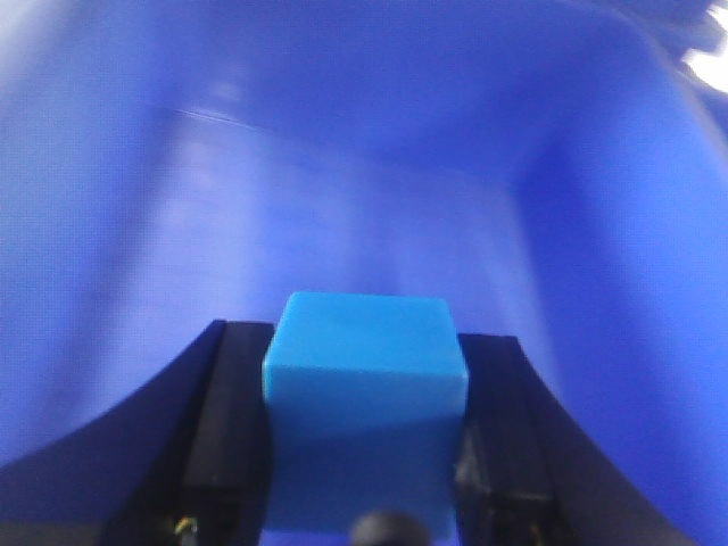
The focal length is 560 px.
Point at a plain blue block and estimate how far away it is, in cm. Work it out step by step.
Location: (364, 388)
Opposite edges: (357, 517), (370, 295)
Size in pixels = sqrt((370 - 357)**2 + (517 - 295)**2) = 222 px
True size ~ 4.0 cm
Depth = focal length * true size / size in pixels = 560 * 4.0 / 222 = 10.1 cm
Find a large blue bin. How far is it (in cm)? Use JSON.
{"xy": [342, 183], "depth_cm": 44.2}
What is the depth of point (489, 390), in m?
0.093
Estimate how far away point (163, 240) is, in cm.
36.2
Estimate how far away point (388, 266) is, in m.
0.400
